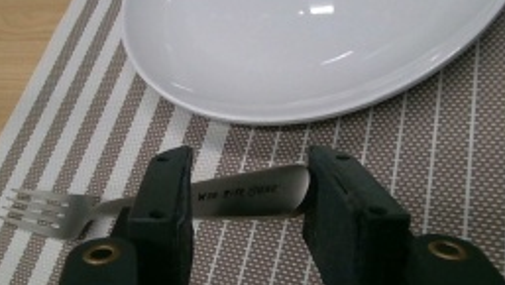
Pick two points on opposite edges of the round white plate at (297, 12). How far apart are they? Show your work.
True size ~ 17.9 cm
Edges: (122, 19), (492, 19)
Size in the image = 492 - 122 = 370 px
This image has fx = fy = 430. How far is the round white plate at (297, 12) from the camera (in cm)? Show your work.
Distance = focal length * true size / size in the image = 430 * 17.9 / 370 = 20.8 cm
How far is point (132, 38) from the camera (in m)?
0.233
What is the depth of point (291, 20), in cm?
22.0
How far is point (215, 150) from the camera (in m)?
0.203
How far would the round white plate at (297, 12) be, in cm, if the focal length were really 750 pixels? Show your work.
Distance = focal length * true size / size in the image = 750 * 17.9 / 370 = 36.3 cm
